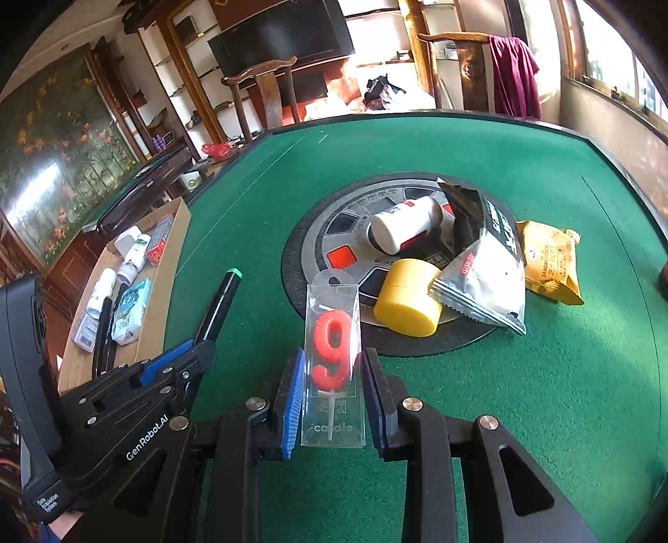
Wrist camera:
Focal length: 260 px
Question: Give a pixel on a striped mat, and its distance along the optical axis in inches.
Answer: I don't see the striped mat anywhere in the frame.

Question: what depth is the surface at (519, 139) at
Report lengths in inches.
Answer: It's roughly 11.7 inches from the lens.

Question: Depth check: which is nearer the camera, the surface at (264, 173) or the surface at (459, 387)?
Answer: The surface at (459, 387) is the nearer one.

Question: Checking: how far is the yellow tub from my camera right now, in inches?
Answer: 5.3 inches.

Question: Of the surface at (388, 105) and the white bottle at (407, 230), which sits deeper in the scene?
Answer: The surface at (388, 105) is more distant.

